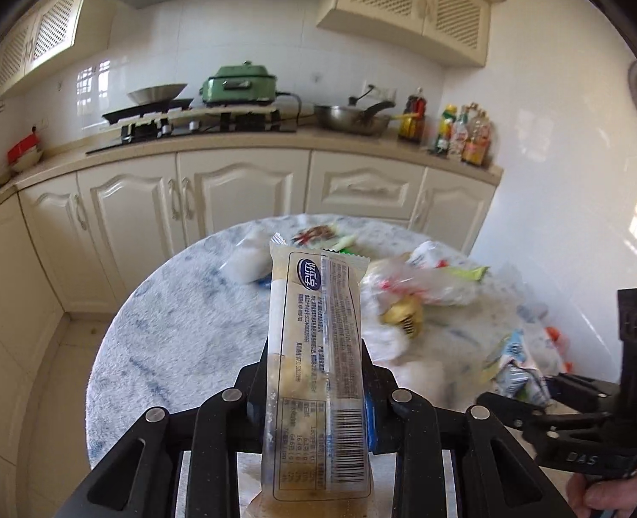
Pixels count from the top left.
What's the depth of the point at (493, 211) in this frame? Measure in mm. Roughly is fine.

983 millimeters

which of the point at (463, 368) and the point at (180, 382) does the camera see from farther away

the point at (463, 368)

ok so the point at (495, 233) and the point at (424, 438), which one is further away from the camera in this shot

the point at (495, 233)

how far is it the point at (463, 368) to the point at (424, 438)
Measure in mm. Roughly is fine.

248 millimeters

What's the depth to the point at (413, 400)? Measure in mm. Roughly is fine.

70 millimeters

